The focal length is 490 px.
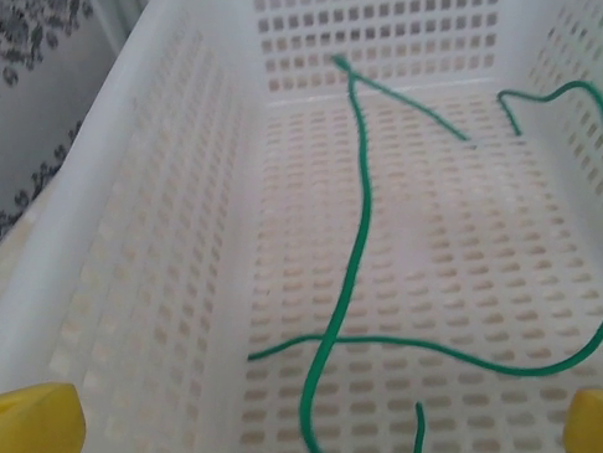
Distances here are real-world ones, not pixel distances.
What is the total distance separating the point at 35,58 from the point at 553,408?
45.0cm

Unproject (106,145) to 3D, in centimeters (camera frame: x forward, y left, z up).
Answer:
(20.1, 7.9, 3.3)

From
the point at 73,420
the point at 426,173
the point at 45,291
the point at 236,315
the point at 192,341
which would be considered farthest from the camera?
the point at 426,173

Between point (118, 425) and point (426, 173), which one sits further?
point (426, 173)

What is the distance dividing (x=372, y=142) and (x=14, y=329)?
0.239 meters

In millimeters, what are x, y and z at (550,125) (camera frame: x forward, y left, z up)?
(300, -156, 63)

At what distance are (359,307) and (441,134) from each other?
0.469 ft

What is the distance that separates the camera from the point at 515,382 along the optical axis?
0.665ft

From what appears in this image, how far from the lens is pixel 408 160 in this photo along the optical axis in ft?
1.008

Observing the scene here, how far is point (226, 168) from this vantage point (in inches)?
11.67

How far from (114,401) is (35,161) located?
317 mm

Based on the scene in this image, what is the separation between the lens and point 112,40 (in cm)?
50.1

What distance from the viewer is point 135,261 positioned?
0.200 metres

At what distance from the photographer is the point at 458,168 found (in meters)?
0.296

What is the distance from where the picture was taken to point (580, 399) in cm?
8.8

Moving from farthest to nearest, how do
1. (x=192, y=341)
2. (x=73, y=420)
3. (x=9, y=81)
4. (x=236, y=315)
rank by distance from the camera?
(x=9, y=81), (x=236, y=315), (x=192, y=341), (x=73, y=420)

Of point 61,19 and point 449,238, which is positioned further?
point 61,19

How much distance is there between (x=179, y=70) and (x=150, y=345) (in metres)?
0.154

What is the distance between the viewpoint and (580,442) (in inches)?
3.42

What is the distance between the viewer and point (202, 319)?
236mm

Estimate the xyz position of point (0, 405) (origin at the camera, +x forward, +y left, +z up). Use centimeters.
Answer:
(8.2, 5.0, -3.0)

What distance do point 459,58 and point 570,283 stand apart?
17.1 cm

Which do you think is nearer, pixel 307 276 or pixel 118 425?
pixel 118 425
